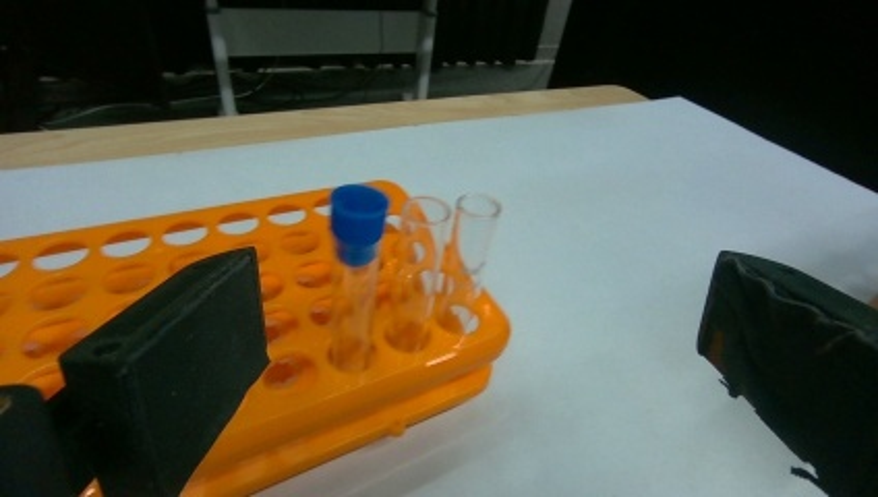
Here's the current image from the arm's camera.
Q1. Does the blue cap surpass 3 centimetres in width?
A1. no

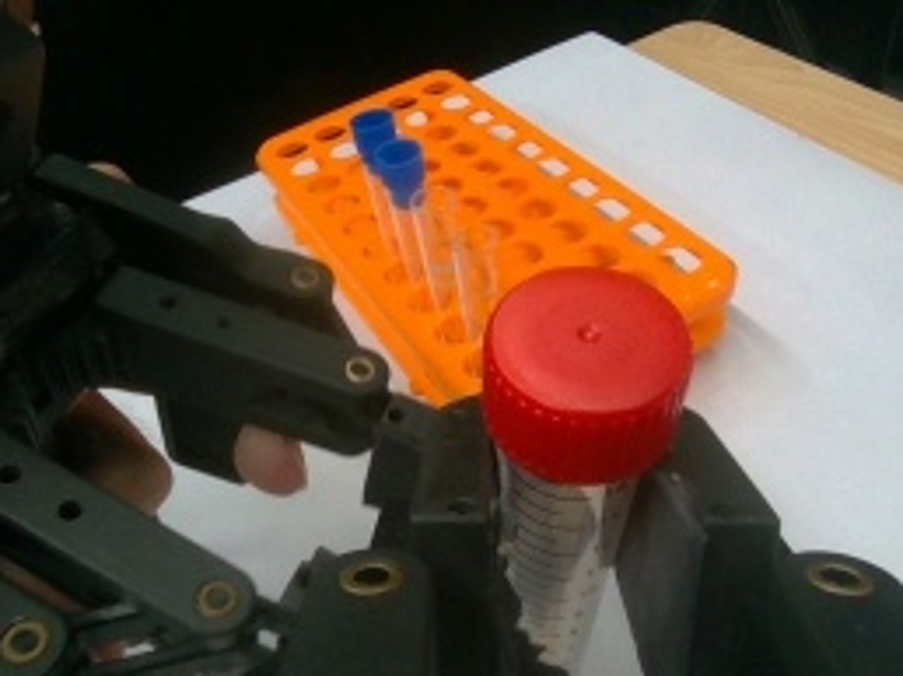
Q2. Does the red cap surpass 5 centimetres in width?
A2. no

